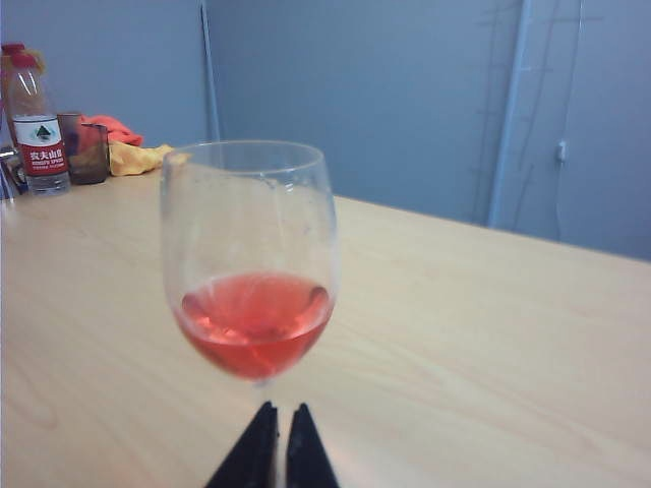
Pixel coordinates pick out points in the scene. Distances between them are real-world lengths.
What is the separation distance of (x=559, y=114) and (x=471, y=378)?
1475mm

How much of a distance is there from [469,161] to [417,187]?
0.816 feet

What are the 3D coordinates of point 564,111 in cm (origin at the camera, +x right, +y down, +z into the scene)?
(78.5, -44.3, 156.8)

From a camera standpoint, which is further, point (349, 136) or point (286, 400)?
point (349, 136)

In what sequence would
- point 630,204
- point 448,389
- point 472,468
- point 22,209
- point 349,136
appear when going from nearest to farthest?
1. point 472,468
2. point 448,389
3. point 22,209
4. point 630,204
5. point 349,136

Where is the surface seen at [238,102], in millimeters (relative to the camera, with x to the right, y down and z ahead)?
(-463, -701, 2315)

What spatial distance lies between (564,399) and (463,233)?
0.357m

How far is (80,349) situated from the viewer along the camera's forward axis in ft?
1.317

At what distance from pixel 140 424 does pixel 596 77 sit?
5.412 ft

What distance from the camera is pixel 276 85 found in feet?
7.090

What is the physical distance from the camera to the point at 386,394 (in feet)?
1.175

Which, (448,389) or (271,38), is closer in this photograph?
(448,389)

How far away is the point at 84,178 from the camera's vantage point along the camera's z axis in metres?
0.879

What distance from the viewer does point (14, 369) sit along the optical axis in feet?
1.228

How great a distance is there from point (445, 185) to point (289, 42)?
0.930 metres

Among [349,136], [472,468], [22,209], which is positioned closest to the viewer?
[472,468]

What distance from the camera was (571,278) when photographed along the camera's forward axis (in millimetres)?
559

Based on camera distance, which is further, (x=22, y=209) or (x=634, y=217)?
(x=634, y=217)

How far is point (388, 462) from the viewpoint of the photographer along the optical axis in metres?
0.300

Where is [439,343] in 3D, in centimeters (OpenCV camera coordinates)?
(10.0, 9.2, 42.5)

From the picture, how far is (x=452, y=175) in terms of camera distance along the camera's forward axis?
1.867 metres

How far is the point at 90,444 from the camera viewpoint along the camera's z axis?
306mm

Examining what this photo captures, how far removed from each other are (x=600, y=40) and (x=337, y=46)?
96.6cm
